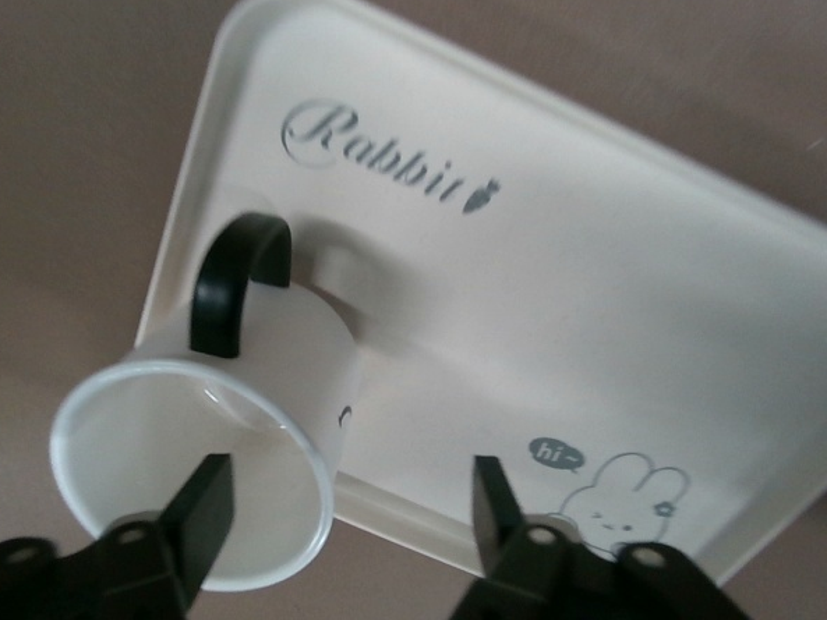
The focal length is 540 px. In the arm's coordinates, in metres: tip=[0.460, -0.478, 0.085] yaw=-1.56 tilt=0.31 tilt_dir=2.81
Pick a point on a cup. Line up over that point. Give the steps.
Cup: at (292, 362)
Spot straight below the gripper: (382, 354)
Offset right in the image ≈ -0.024 m
Offset up in the image ≈ 0.029 m
Image right, in the arm's axes = (cos(yaw), sin(yaw)) = (cos(-1.56), sin(-1.56)) = (0.011, -1.000)
Image up, in the arm's axes = (-sin(yaw), cos(yaw)) = (1.000, 0.011)
Move = offset right · image right + offset up · image up = -0.024 · (0.011, -1.000) + 0.029 · (1.000, 0.011) = (0.029, 0.024) m
New position = tip + move = (0.460, -0.478) + (0.029, 0.024) = (0.489, -0.454) m
Length of the move = √(0.029² + 0.024²) = 0.038 m
Lined up to begin with (within 0.02 m)? 0.038 ≥ 0.02, so no
